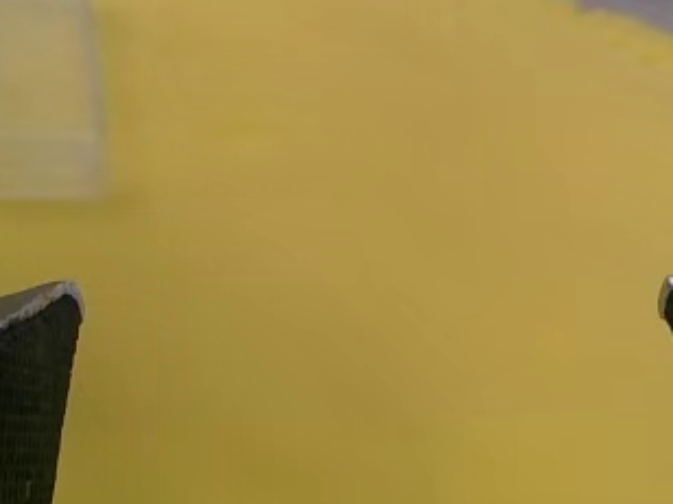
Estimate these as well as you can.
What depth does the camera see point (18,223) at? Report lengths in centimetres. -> 20.2 centimetres
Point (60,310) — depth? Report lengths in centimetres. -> 9.5 centimetres
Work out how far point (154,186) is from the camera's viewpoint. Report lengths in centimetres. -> 22.2 centimetres
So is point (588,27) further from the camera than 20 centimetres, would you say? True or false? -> true
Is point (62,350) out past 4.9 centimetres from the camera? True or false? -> true
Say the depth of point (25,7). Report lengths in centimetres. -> 25.2 centimetres
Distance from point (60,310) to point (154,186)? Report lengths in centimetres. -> 13.0 centimetres
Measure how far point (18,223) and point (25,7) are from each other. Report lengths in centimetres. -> 8.5 centimetres
